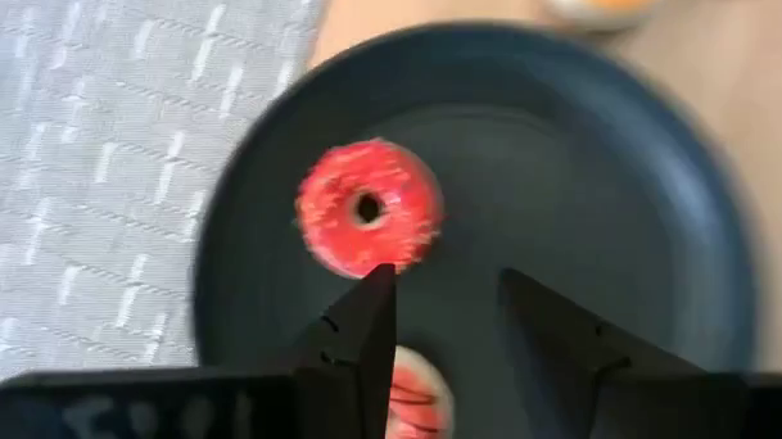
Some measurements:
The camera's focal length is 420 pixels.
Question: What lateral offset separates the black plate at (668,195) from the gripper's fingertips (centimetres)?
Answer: 9.2 cm right, more or less.

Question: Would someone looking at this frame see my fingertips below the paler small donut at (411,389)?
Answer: No.

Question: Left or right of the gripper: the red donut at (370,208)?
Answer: Hmm, left.

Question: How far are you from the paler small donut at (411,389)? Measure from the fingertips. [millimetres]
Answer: 74 mm away.

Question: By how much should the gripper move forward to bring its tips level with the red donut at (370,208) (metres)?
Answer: About 0.062 m, forward only.

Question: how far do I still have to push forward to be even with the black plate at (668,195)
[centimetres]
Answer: Roughly 6.2 cm.

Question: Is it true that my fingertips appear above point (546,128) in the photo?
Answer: No.

